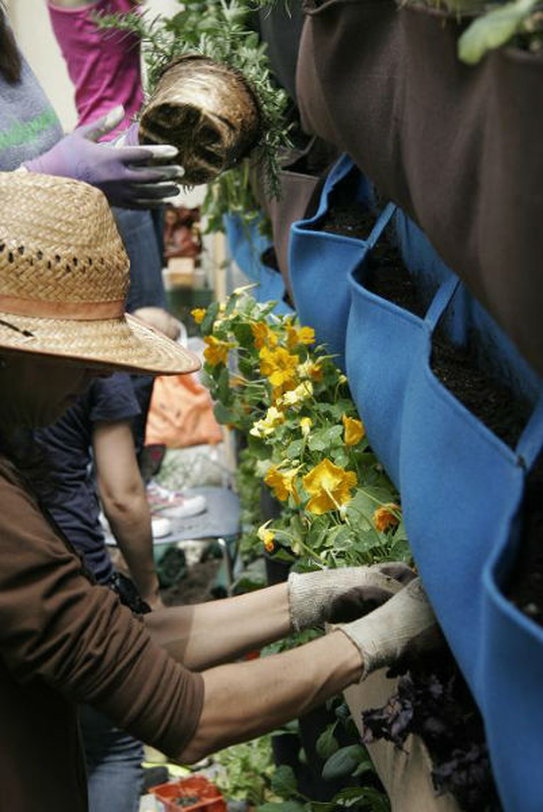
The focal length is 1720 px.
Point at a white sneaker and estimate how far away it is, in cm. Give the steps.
Location: (174, 502)
Endpoints: (148, 495), (205, 509)
Span in the image = √((205 − 148)² + (509 − 495)²) = 59 px
True span ≈ 14.1 cm
Depth = focal length × true span ÷ span in the image = 1720 × 14.1 ÷ 59 = 411.1 cm
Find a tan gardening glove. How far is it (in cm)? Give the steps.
Location: (341, 593)
Endpoints: (290, 606), (413, 573)
Span in the image = √((413 − 290)² + (606 − 573)²) = 127 px
True span ≈ 15.7 cm
Depth = focal length × true span ÷ span in the image = 1720 × 15.7 ÷ 127 = 212.6 cm
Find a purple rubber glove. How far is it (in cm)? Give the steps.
Location: (113, 164)
Endpoints: (26, 161), (178, 182)
Span in the image = √((178 − 26)² + (182 − 161)²) = 153 px
True span ≈ 21.5 cm
Depth = focal length × true span ÷ span in the image = 1720 × 21.5 ÷ 153 = 241.7 cm
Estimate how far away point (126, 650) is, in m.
1.89
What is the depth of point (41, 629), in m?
1.86
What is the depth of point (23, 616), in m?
1.85
